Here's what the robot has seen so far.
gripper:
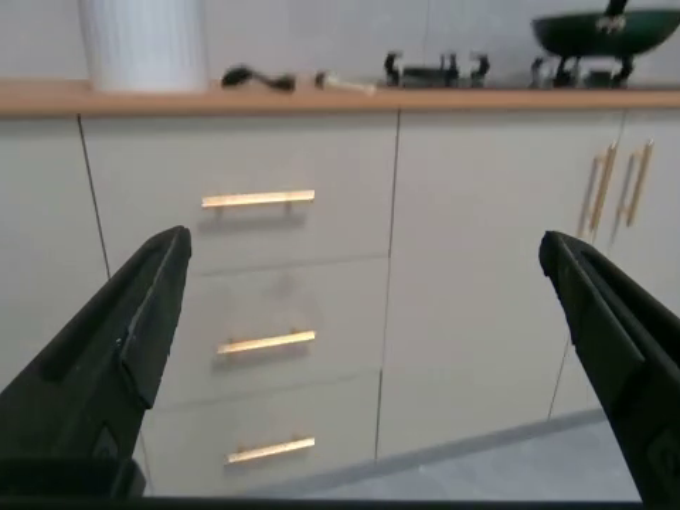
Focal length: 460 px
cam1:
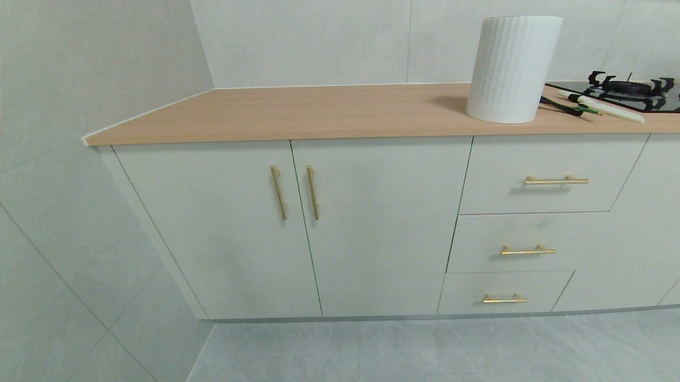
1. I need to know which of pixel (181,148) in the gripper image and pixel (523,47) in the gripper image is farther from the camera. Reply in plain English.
The more distant is pixel (523,47) in the gripper image.
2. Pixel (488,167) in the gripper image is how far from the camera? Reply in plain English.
Depth: 65.0 centimeters.
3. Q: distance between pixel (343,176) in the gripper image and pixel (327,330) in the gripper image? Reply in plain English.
They're about 23.1 centimeters apart.
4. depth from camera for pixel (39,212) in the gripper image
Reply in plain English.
Pixel (39,212) in the gripper image sits about 50.0 centimeters away.
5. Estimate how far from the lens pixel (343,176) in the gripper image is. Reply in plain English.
58.9 centimeters, roughly.
